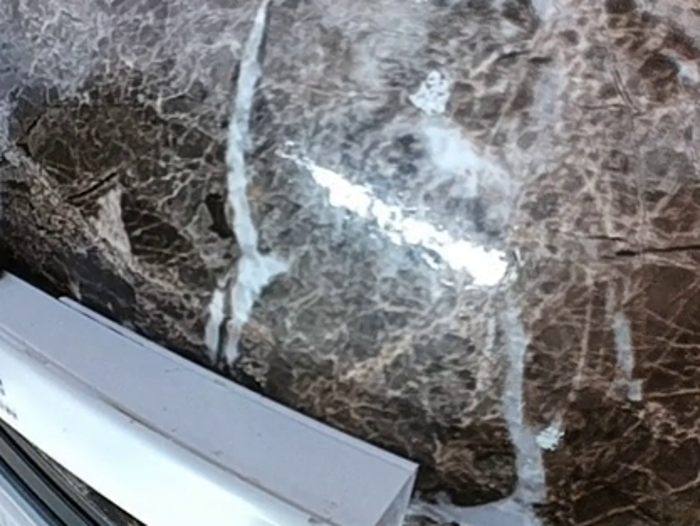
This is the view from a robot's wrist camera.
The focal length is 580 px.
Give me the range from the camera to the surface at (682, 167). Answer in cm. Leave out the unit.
6.3

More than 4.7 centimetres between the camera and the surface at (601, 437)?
yes

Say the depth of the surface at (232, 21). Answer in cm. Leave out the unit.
8.8

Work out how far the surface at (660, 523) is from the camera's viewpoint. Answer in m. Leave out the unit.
0.079

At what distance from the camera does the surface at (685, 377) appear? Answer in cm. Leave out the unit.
7.1

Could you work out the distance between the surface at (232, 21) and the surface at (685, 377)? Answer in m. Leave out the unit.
0.088

